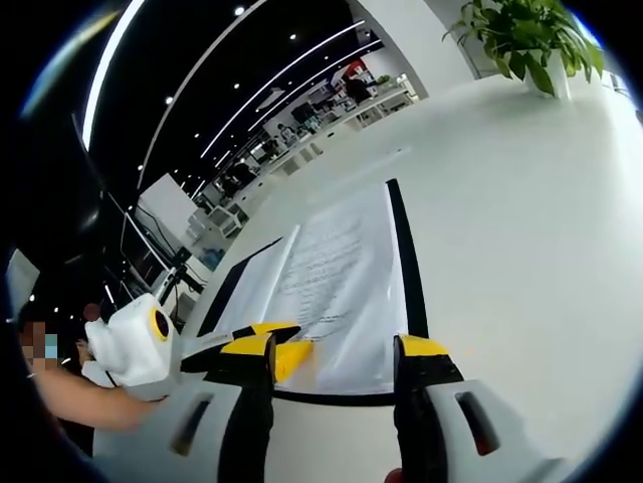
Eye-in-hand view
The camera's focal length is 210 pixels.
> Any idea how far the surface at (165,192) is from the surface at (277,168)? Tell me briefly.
Close to 119.5 inches.
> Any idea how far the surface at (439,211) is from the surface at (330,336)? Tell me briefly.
Close to 7.0 inches.
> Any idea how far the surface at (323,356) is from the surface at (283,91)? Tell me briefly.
Close to 257.9 inches.
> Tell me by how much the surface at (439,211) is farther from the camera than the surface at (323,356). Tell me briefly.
Roughly 2.1 inches farther from the camera.
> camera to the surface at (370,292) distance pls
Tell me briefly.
Depth: 7.3 inches.
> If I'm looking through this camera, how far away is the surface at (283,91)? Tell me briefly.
Depth: 186.8 inches.
